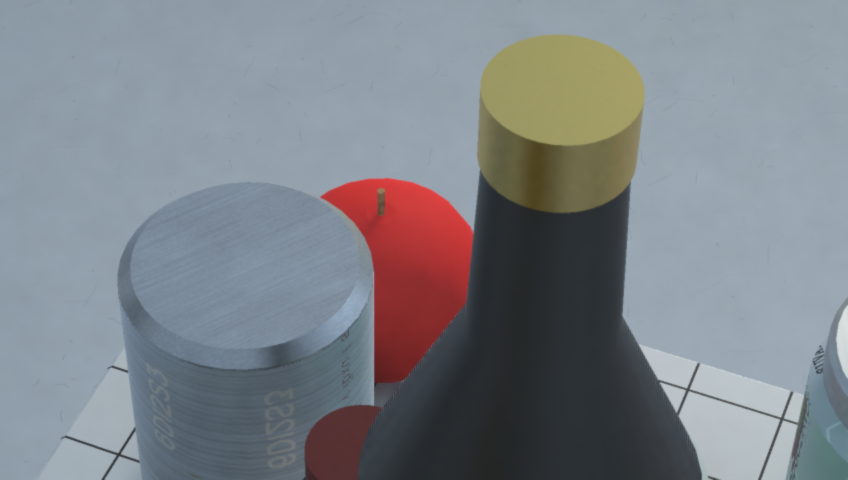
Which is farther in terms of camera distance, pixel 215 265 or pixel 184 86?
pixel 184 86

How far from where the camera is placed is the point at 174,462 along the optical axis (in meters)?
0.64

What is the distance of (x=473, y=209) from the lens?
6.067ft

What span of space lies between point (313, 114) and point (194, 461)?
130.4 cm

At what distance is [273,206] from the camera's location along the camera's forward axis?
640mm

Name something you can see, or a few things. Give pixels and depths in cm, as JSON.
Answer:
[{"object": "can", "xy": [243, 330], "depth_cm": 60.6}]

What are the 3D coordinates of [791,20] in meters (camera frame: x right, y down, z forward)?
(0.344, -0.205, 2.028)

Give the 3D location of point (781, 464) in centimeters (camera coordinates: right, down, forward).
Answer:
(11.8, 7.4, 71.6)

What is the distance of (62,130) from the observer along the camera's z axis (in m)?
1.91

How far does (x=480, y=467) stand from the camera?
440 millimetres

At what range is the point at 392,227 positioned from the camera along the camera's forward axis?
70.0 centimetres

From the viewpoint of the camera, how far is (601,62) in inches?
15.72

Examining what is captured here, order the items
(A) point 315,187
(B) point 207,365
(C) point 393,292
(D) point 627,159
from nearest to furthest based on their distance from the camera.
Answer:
(D) point 627,159 → (B) point 207,365 → (C) point 393,292 → (A) point 315,187

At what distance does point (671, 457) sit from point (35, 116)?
4.999ft

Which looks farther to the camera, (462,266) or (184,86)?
(184,86)

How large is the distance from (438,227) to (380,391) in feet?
0.22

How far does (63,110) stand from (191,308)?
53.00 inches

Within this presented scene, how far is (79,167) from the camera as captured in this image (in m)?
1.88
